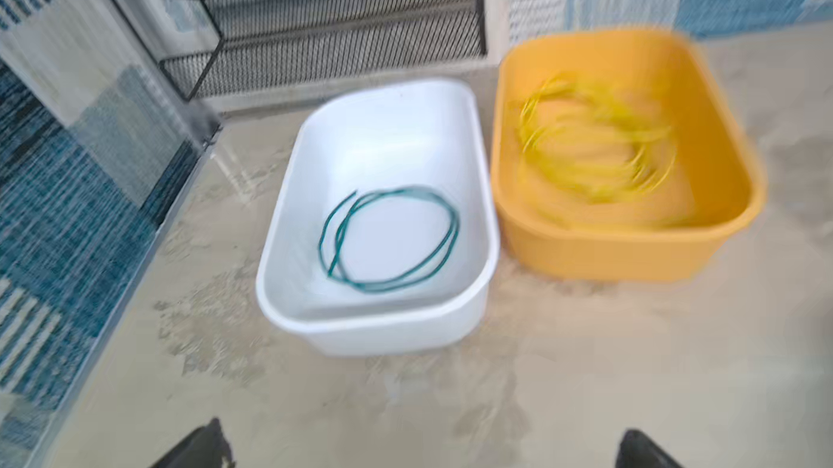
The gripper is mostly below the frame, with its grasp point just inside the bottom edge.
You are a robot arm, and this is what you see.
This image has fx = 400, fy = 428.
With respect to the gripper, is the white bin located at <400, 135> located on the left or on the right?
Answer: left
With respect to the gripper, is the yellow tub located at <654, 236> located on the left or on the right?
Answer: right
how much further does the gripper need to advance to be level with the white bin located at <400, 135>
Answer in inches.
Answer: 13.8
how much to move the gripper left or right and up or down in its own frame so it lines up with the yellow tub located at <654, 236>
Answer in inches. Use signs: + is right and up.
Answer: 5.5, -0.9
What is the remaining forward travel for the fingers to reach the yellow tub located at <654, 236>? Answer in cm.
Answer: 14.2
